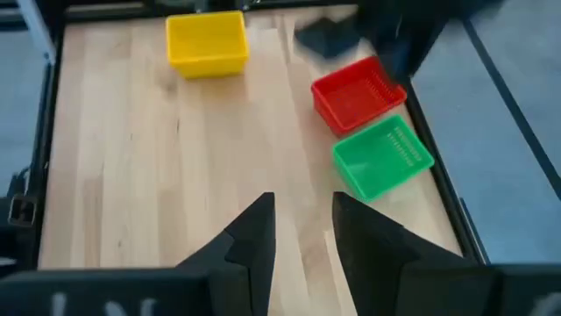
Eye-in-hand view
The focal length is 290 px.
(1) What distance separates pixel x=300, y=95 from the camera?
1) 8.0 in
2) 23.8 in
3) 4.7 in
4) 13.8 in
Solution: 2) 23.8 in
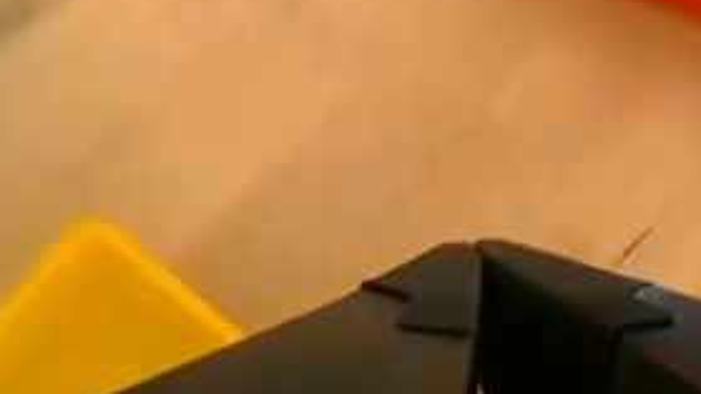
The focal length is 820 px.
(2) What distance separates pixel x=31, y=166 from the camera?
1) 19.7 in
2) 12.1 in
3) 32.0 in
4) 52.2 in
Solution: 2) 12.1 in
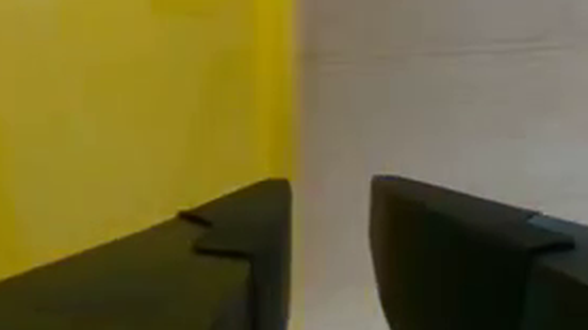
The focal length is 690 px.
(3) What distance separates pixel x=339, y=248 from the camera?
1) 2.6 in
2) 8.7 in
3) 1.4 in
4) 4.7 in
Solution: 2) 8.7 in
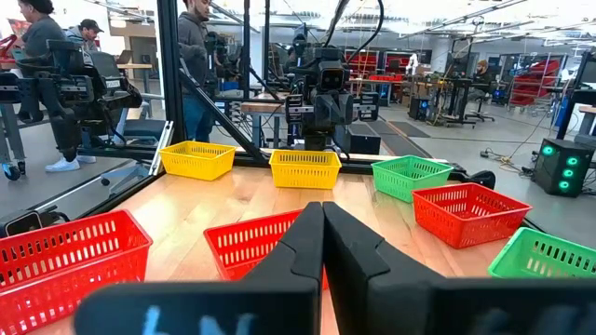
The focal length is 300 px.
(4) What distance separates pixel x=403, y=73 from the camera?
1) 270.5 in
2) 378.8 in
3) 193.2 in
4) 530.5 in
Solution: 3) 193.2 in
